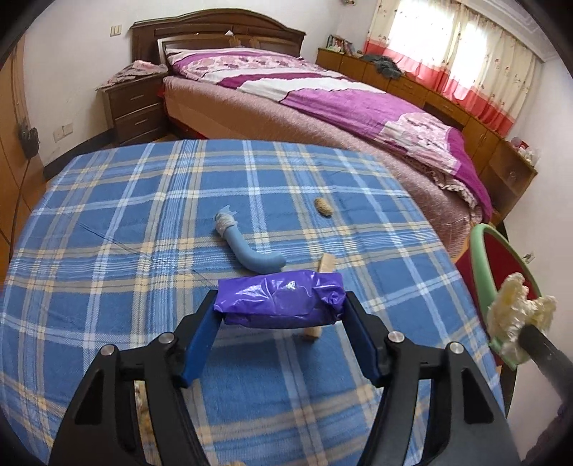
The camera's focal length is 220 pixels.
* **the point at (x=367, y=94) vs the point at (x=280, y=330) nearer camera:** point at (x=280, y=330)
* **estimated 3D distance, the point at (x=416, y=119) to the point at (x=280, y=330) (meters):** 1.41
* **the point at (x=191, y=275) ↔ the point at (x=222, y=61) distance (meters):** 1.73
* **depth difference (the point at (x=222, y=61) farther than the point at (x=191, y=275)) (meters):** 1.03
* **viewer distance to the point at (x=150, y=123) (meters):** 1.20
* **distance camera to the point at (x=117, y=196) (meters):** 0.20
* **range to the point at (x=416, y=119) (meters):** 1.01
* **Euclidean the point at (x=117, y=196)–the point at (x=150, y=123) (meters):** 1.47
